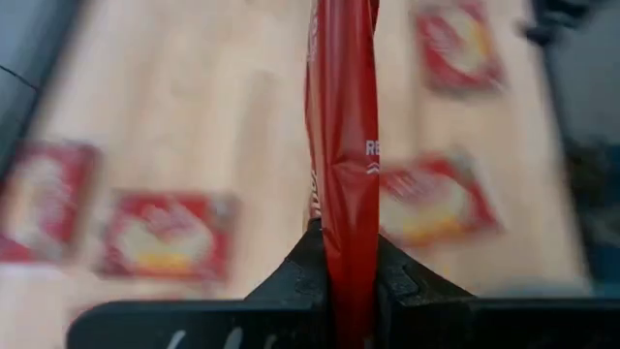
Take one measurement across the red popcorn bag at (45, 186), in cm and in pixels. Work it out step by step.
Actual span ≈ 15.3 cm
Opposite edges: (23, 261), (58, 144)
Span in pixels = √((58 − 23)² + (261 − 144)²) = 122 px
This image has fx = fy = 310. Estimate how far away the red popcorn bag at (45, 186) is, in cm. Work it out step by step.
Depth = focal length × actual span ÷ span in pixels = 310 × 15.3 ÷ 122 = 38.9 cm
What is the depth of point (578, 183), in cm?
36.0
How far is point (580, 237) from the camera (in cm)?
36.4
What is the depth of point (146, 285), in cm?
37.0
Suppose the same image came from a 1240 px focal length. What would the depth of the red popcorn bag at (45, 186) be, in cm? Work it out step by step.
Depth = focal length × actual span ÷ span in pixels = 1240 × 15.3 ÷ 122 = 155.5 cm
